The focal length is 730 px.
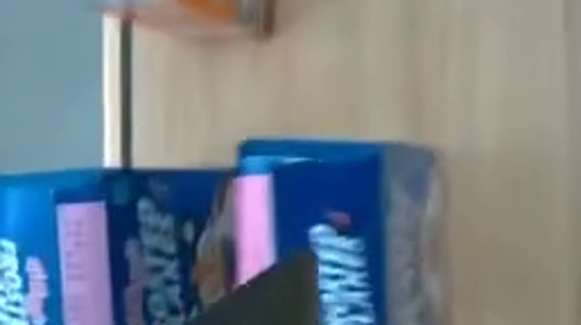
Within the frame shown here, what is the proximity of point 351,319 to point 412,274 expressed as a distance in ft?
0.13

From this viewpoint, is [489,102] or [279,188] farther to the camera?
[489,102]

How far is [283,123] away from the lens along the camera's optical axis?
0.32 meters

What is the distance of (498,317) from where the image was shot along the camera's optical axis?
29.2 cm

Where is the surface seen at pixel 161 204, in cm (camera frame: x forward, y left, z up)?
(24.1, 4.0, -1.3)

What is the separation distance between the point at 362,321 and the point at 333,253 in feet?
0.06

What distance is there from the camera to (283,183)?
19.1 cm

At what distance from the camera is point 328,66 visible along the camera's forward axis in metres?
0.32

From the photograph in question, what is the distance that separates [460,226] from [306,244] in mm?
128

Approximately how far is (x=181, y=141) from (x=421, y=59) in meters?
0.11

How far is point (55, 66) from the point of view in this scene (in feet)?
4.59

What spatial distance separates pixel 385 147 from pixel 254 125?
5.55 inches

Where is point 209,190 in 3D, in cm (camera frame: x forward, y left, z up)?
(27.1, 2.8, -1.0)

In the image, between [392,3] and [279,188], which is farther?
[392,3]

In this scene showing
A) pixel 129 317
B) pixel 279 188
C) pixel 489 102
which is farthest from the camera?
pixel 489 102

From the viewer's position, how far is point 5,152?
4.709 ft

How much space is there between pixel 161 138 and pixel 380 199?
0.18m

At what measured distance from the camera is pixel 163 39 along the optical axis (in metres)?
0.34

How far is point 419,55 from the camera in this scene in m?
0.30

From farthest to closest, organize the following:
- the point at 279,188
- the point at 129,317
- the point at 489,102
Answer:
the point at 489,102, the point at 129,317, the point at 279,188

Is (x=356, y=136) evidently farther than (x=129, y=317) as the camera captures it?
Yes

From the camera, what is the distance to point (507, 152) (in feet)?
0.95

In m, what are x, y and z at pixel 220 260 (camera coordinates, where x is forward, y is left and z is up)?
(0.274, 0.024, -0.036)
